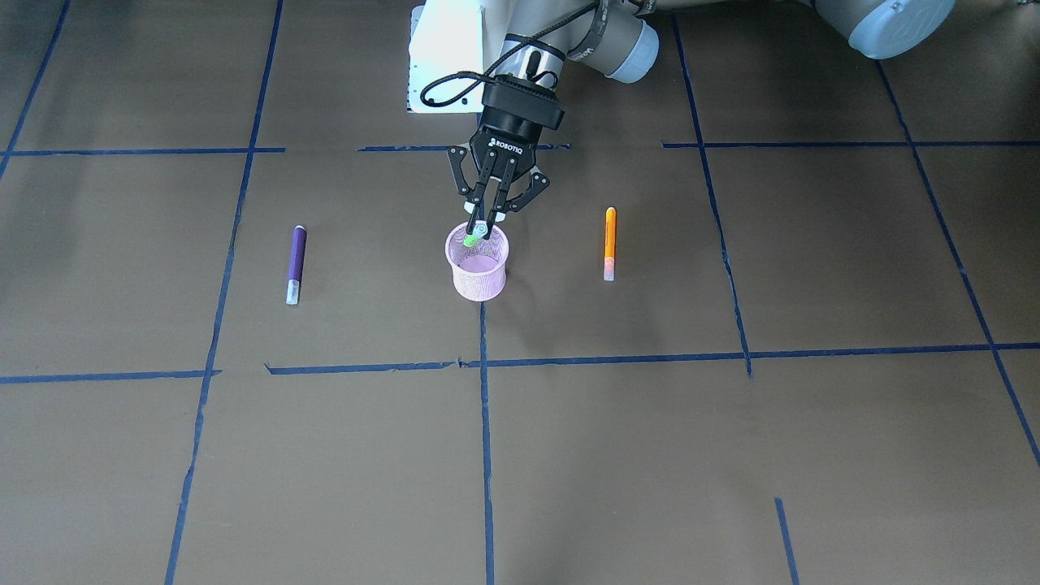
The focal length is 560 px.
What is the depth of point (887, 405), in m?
0.839
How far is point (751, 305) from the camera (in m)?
0.891
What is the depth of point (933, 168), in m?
1.023
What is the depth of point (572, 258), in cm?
91.5
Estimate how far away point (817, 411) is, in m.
0.825
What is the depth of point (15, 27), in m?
1.063
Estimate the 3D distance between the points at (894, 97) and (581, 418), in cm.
89.3
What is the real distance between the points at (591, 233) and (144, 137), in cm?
79.1
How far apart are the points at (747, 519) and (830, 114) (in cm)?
77.3
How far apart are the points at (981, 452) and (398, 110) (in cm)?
107.4
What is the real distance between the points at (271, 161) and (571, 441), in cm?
68.7
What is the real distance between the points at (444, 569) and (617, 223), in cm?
58.7
